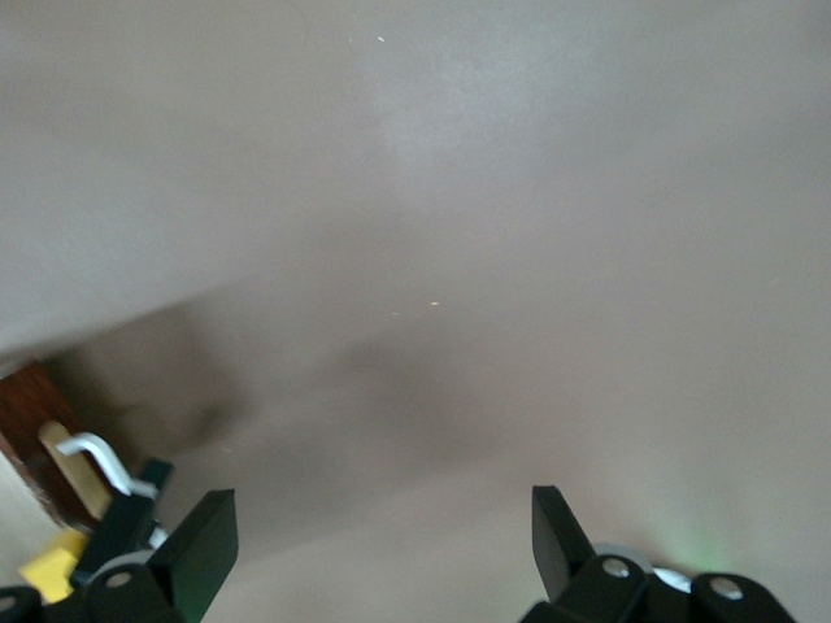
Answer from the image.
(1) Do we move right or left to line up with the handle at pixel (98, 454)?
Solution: left
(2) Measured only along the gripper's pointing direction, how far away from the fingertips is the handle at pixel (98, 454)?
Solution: approximately 28.1 cm
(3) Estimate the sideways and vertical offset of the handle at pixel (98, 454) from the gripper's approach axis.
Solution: left by 27.8 cm, down by 10.2 cm
